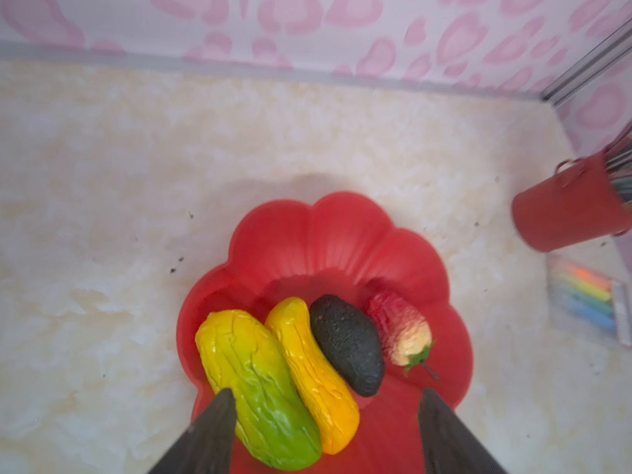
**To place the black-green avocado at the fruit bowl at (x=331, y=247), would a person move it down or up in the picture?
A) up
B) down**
A) up

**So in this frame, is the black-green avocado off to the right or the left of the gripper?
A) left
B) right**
B) right

